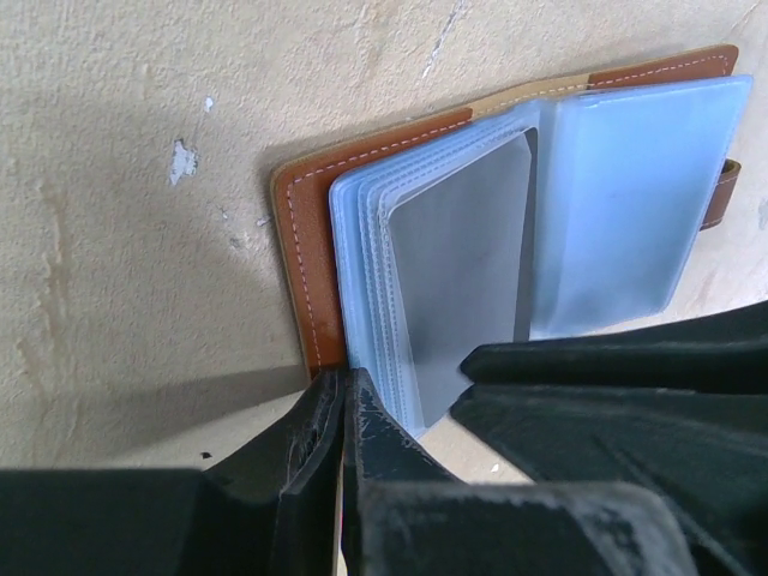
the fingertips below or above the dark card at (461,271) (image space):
below
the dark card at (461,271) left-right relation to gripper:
right
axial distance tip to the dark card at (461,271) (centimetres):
2.5
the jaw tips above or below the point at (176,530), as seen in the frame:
above
